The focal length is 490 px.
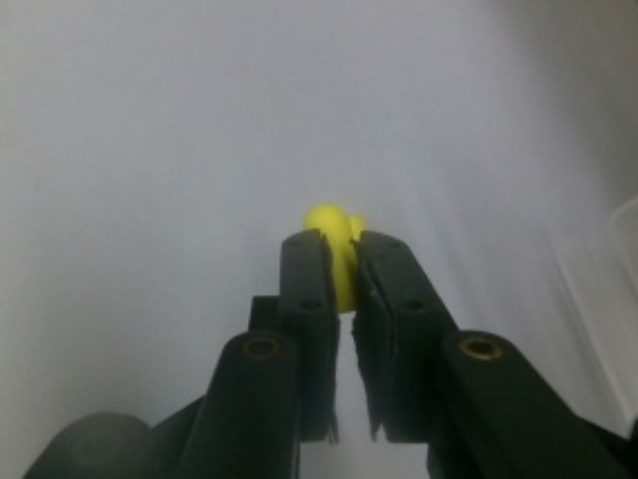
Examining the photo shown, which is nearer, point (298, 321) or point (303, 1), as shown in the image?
point (298, 321)

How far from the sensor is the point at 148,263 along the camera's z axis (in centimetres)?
15.6

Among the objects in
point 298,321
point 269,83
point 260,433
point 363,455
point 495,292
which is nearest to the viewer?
point 260,433

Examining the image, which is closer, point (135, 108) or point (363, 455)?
point (363, 455)

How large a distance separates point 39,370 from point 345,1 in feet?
0.580

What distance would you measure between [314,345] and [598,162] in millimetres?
154

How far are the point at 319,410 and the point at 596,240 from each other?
13.7cm

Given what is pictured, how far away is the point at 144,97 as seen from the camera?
0.579 ft

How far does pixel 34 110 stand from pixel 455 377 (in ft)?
0.568

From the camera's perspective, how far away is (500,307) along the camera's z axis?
0.160 m

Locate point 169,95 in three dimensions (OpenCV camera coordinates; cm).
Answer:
(-5.6, -5.3, 17.8)

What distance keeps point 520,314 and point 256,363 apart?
0.392ft

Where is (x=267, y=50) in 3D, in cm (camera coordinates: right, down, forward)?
(-2.0, -7.4, 18.9)

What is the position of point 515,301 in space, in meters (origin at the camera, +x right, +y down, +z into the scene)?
(0.064, 0.020, 0.162)

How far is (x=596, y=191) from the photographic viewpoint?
17.8 cm

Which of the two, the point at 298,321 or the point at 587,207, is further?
the point at 587,207

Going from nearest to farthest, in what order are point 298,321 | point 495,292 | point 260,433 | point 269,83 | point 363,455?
point 260,433 < point 298,321 < point 363,455 < point 495,292 < point 269,83

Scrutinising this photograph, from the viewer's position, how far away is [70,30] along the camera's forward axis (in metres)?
0.184

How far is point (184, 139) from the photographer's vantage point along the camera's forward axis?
0.172 meters

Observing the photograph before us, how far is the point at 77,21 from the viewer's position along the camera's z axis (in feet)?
0.610

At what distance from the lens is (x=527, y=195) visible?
0.175 m

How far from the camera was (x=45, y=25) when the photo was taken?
0.184 metres

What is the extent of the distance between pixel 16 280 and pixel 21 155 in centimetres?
4.5
